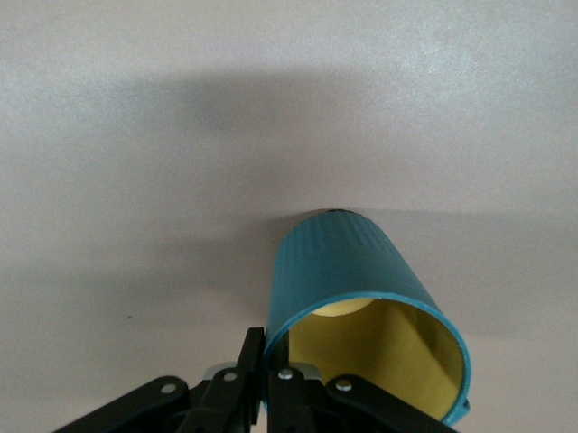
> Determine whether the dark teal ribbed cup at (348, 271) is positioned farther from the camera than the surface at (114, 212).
No
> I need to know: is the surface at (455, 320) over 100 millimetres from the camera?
Yes
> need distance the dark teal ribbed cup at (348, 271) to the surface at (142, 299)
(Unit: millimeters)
176 millimetres
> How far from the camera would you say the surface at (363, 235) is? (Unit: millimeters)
180 millimetres
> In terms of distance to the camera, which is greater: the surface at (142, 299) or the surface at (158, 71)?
The surface at (142, 299)
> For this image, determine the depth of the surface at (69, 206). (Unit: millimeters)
233 millimetres
